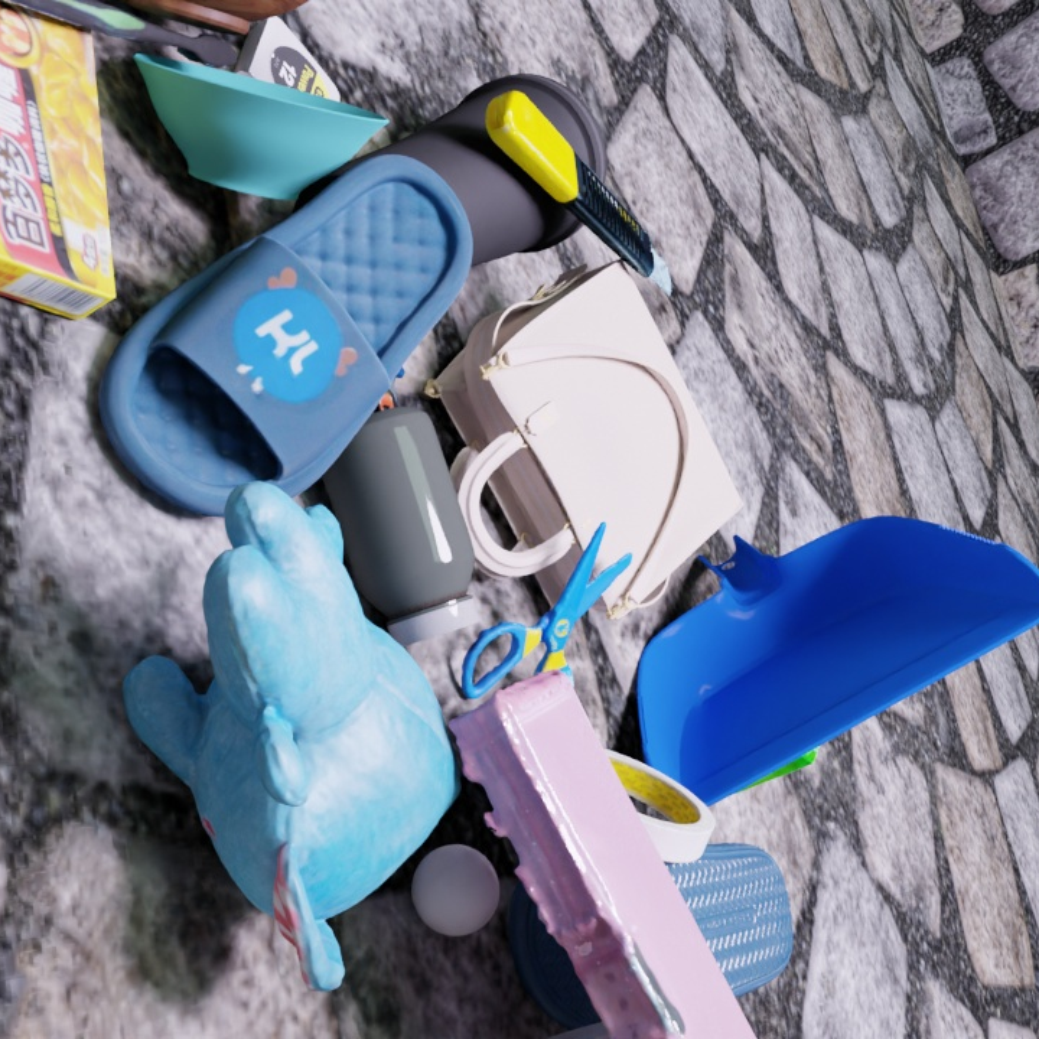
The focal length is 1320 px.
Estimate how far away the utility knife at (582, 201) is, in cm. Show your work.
Opposite edges: (492, 99), (668, 293)
Actual span across the line of sight ≈ 14.8 cm
Span in the image = √((668 − 492)² + (293 − 99)²) = 262 px
Depth = focal length × actual span ÷ span in the image = 1320 × 14.8 ÷ 262 = 74.6 cm
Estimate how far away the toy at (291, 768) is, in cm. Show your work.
Opposite edges: (249, 484), (332, 989)
Actual span across the line of sight ≈ 19.2 cm
Span in the image = √((332 − 249)² + (989 − 484)²) = 512 px
Depth = focal length × actual span ÷ span in the image = 1320 × 19.2 ÷ 512 = 49.5 cm
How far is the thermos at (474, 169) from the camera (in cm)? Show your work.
Opposite edges: (374, 155), (604, 167)
Actual span across the line of sight ≈ 12.9 cm
Span in the image = √((604 − 374)² + (167 − 155)²) = 230 px
Depth = focal length × actual span ÷ span in the image = 1320 × 12.9 ÷ 230 = 74.0 cm
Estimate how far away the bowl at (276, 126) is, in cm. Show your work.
Opposite edges: (134, 56), (382, 129)
Actual span across the line of sight ≈ 12.3 cm
Span in the image = √((382 − 134)² + (129 − 56)²) = 259 px
Depth = focal length × actual span ÷ span in the image = 1320 × 12.3 ÷ 259 = 62.7 cm
